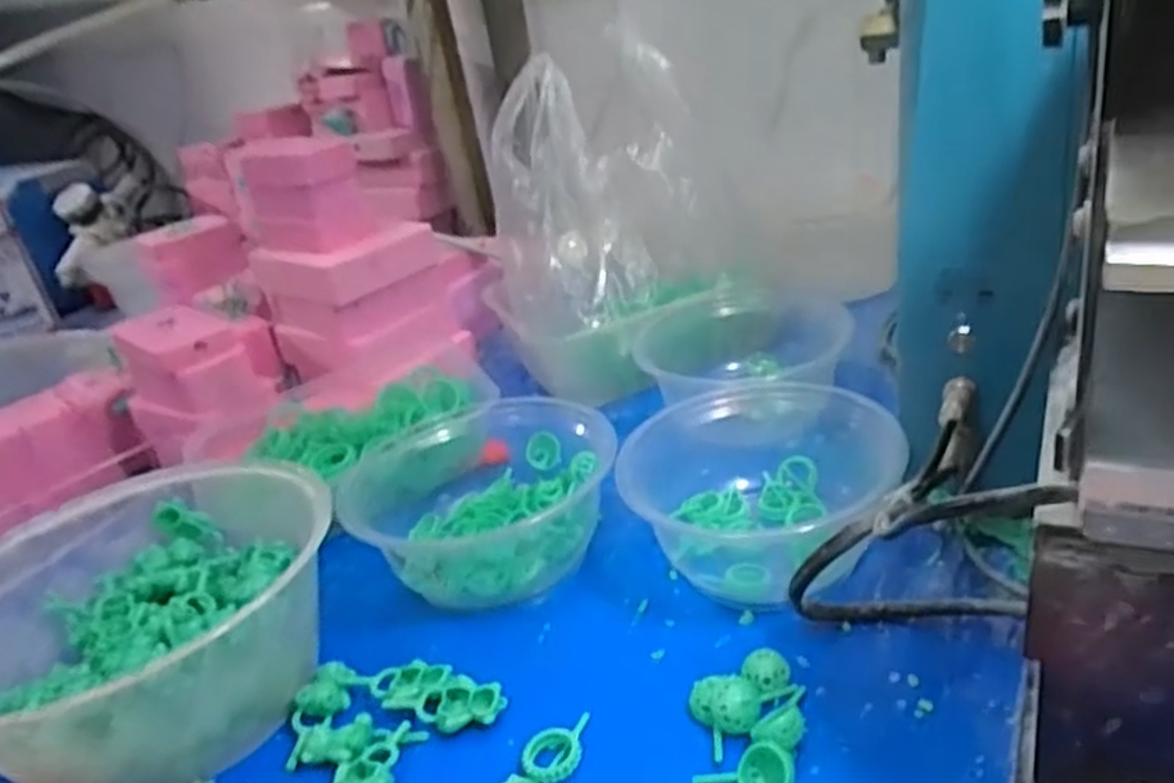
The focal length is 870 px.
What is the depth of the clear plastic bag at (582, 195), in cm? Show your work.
Edge pixels: (546, 52), (546, 334)
Actual size ≈ 20.1 cm
Apparent size = 334 - 52 = 282 px
Depth = focal length * actual size / apparent size = 870 * 20.1 / 282 = 62.0 cm
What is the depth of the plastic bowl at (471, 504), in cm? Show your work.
Edge pixels: (336, 502), (600, 502)
Actual size ≈ 14.3 cm
Apparent size = 600 - 336 = 264 px
Depth = focal length * actual size / apparent size = 870 * 14.3 / 264 = 47.1 cm
